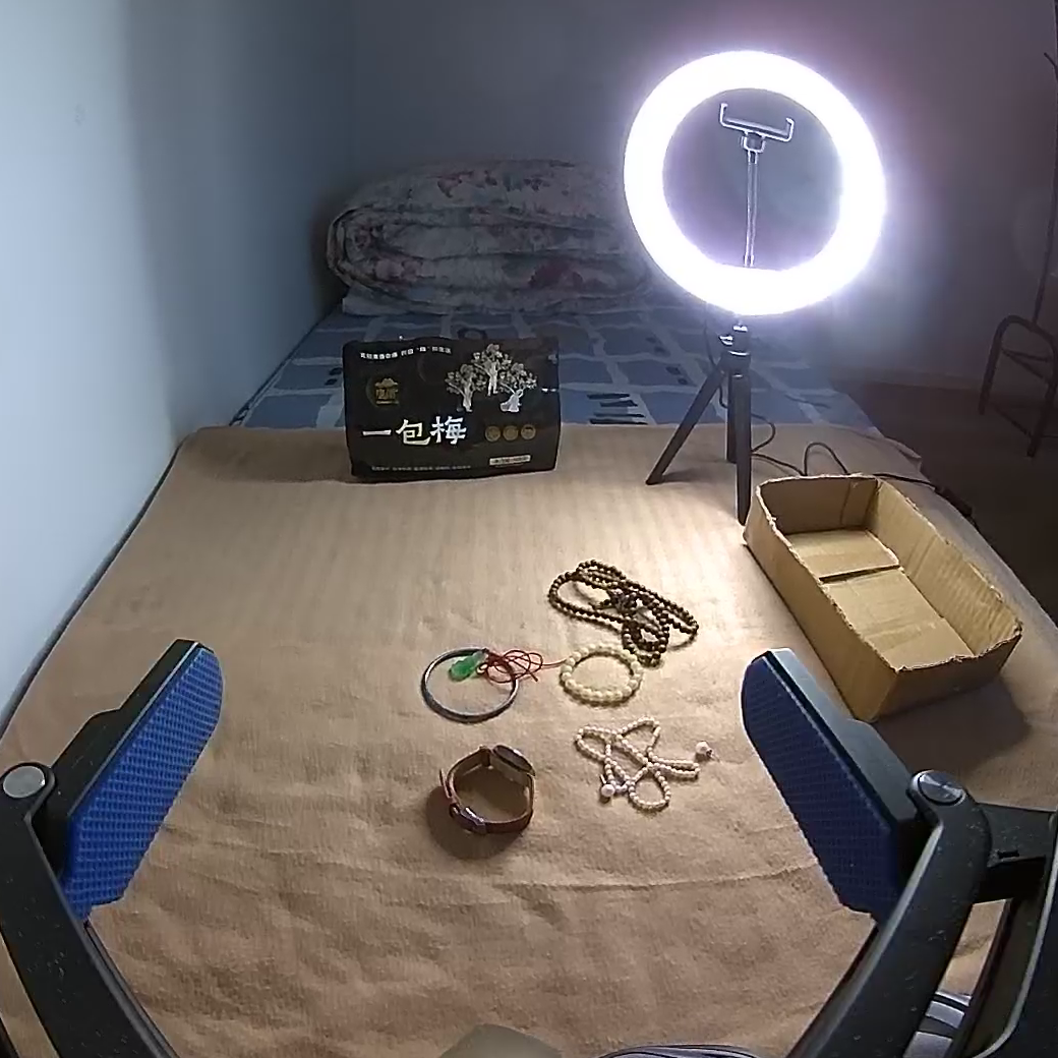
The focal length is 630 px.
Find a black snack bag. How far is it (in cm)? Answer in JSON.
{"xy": [425, 405], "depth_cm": 67.0}
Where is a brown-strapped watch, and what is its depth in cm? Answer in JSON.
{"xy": [500, 759], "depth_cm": 36.3}
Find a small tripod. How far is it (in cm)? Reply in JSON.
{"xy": [730, 368], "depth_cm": 60.7}
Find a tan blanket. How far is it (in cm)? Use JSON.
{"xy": [307, 933], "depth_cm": 26.9}
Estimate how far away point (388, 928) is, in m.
0.276
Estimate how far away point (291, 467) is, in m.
0.718
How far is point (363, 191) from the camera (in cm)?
122.5
